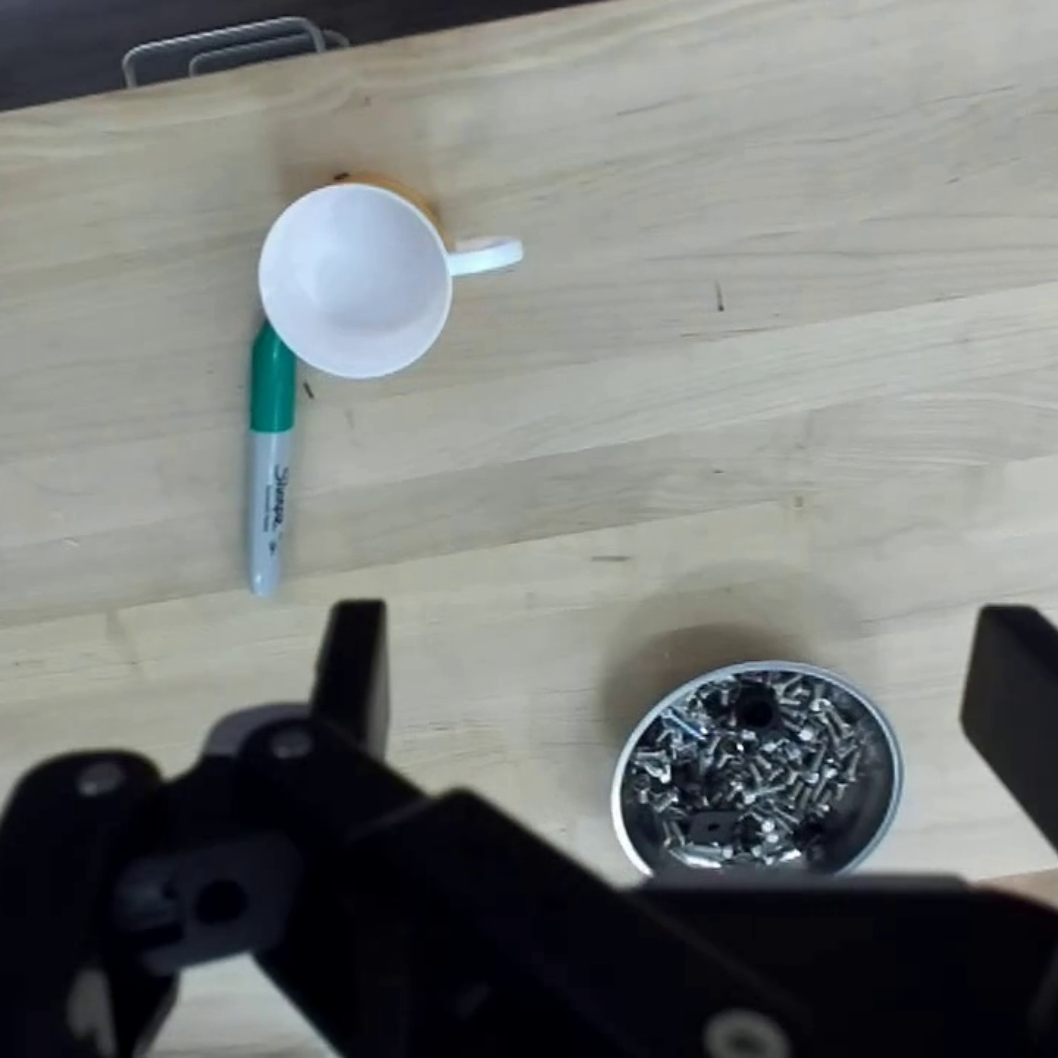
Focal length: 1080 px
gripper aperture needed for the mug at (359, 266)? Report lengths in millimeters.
77 mm
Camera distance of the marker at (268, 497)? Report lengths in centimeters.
50.6 cm
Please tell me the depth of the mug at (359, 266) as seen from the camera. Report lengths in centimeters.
46.5 cm
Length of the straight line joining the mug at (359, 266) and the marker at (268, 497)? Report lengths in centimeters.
11.7 cm
